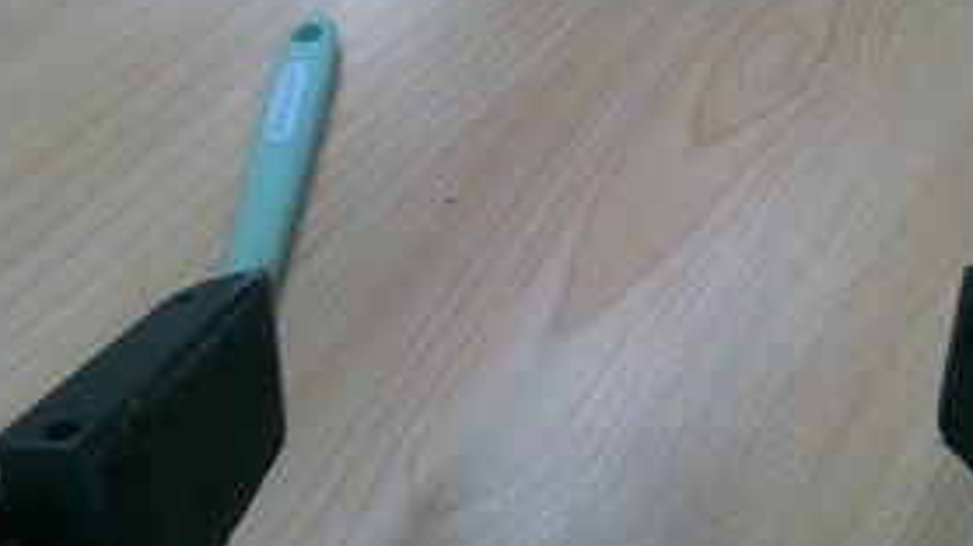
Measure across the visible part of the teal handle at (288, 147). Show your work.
Real size ≈ 1.4 cm
Endpoints: (253, 138), (314, 154)
Apparent size = sqrt((314 - 253)^2 + (154 - 138)^2) = 63 px
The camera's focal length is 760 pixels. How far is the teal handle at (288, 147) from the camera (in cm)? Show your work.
Depth = focal length * real size / apparent size = 760 * 1.4 / 63 = 16.9 cm
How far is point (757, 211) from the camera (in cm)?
15.9
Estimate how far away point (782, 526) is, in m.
0.126
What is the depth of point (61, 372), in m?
0.154
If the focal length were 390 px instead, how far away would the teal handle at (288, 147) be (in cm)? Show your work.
Depth = focal length * real size / apparent size = 390 * 1.4 / 63 = 8.7 cm
